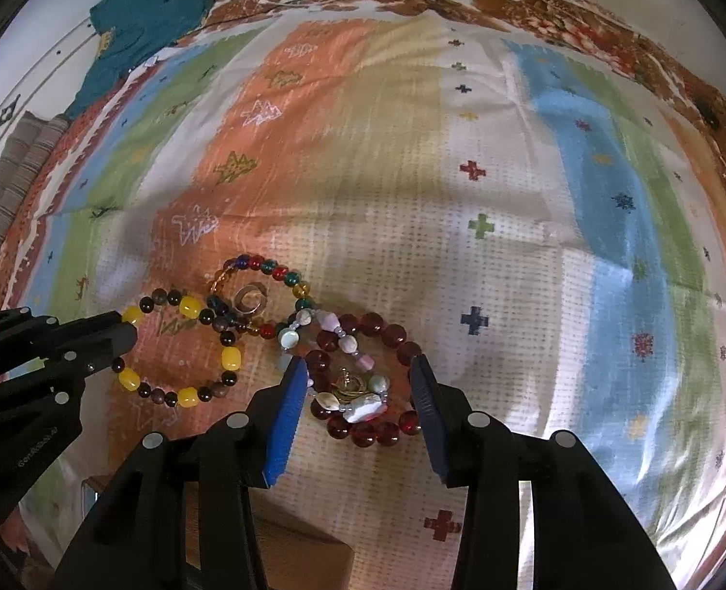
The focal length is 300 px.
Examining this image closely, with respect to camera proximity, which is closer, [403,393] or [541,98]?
[403,393]

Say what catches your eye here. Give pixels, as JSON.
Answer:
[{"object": "dark red bead bracelet", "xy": [392, 337]}, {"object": "brown box", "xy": [297, 553]}, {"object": "pastel bead bracelet", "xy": [327, 323]}, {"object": "folded striped cloth", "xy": [16, 170]}]

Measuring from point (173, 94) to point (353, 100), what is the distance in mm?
276

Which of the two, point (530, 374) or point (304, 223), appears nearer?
point (530, 374)

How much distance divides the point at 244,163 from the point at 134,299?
0.14 metres

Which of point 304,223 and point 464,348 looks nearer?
point 464,348

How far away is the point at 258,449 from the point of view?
0.07 meters

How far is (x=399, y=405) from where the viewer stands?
0.15 meters

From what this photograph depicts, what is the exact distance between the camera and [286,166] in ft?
0.66

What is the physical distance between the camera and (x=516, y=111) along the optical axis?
212mm

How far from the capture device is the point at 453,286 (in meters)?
0.16

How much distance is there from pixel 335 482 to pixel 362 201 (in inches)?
6.45

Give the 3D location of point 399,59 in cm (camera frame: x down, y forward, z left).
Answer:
(-25.9, 25.0, -4.1)

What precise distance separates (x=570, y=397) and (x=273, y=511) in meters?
0.18

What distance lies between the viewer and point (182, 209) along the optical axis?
0.621 ft

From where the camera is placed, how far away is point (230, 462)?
0.06m

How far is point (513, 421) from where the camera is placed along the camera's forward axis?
0.14 meters

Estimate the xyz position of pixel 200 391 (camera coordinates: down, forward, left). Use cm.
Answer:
(5.8, 15.1, 9.7)
